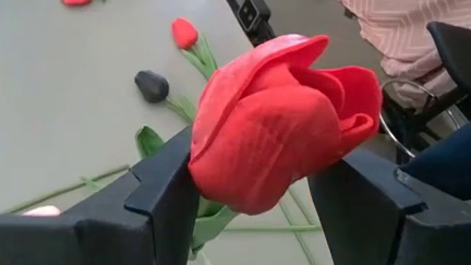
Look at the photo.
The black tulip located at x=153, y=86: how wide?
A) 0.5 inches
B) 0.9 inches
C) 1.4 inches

C)

